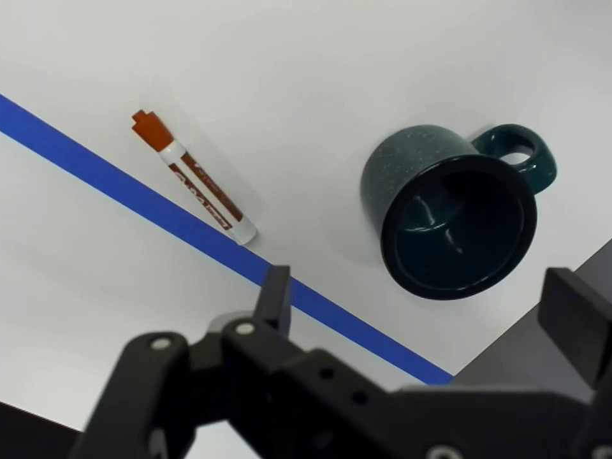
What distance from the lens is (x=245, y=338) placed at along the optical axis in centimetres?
11.2

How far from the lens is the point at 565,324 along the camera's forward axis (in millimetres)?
141

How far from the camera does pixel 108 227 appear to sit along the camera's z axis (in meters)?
0.365

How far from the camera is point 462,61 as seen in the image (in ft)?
1.072

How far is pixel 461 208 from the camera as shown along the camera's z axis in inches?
14.05

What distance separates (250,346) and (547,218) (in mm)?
361

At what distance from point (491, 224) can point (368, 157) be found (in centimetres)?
10.2

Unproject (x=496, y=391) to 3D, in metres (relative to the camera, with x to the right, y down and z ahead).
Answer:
(0.039, 0.033, 0.095)

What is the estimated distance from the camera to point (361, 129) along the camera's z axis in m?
0.343

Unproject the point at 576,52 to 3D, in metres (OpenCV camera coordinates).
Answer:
(0.195, -0.128, 0.330)

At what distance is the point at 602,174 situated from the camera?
0.378 metres

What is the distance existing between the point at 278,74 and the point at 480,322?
0.294m

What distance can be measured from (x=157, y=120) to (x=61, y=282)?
161mm

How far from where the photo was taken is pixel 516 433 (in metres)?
0.083

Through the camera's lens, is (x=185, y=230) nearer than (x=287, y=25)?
No

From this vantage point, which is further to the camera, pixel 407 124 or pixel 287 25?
pixel 407 124
